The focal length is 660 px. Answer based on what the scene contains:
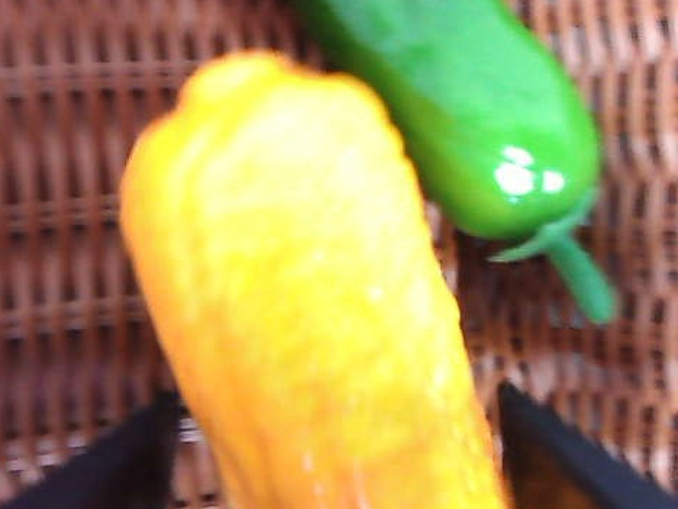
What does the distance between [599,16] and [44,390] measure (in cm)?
13.0

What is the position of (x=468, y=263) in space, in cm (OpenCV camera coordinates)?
(2.9, 0.2, 14.9)

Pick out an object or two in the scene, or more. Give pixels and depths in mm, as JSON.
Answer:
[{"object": "green pepper-like vegetable", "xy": [439, 65], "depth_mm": 109}, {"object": "corn", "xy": [317, 334], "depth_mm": 91}]

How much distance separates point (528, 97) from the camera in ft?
0.352

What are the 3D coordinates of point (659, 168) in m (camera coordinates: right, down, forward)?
(0.060, -0.016, 0.123)

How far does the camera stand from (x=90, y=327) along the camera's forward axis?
0.423 ft

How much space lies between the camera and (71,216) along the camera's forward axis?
4.99 inches

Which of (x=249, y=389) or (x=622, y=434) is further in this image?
(x=622, y=434)

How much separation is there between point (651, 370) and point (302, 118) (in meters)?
0.086

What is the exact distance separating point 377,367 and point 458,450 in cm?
1.8

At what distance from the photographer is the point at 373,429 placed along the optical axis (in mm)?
93

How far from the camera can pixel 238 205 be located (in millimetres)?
89

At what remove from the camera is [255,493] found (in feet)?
0.315

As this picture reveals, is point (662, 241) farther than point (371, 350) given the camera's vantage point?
Yes

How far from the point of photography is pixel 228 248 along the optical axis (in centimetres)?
8.9

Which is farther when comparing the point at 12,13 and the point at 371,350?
the point at 12,13

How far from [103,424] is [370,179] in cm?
7.7

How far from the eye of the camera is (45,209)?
0.125 meters
